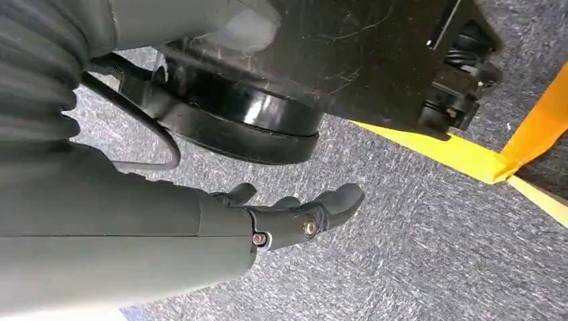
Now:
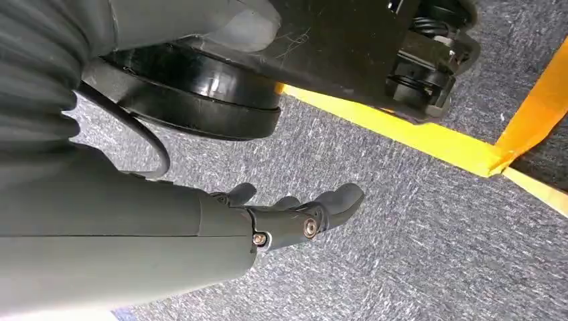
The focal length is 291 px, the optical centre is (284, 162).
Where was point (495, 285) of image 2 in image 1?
[495, 288]
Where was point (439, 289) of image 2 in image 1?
[441, 291]
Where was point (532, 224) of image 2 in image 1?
[533, 230]
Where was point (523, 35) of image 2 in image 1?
[532, 47]
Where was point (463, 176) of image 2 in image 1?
[469, 182]
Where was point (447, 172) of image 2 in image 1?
[453, 178]
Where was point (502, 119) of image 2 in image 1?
[509, 128]
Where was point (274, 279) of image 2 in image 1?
[279, 277]
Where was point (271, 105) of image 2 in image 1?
[309, 132]
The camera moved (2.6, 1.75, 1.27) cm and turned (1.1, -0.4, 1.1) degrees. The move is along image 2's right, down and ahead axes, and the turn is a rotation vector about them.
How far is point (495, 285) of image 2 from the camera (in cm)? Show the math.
Match in image 1: (495, 288)
Lens distortion: small
Without the rotation = (495, 288) rotated by (-1.1, 0.4, -1.1) degrees = (502, 291)
Shift in x = 502 - 495 = 7 px, too small to triangulate
Depth by eye ≈ 54.7 cm
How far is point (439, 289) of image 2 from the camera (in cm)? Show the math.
Match in image 1: (441, 291)
Lens distortion: small
Without the rotation = (441, 291) rotated by (-1.1, 0.4, -1.1) degrees = (448, 295)
Shift in x = 448 - 439 = 9 px, too small to triangulate
Depth by eye ≈ 59.8 cm
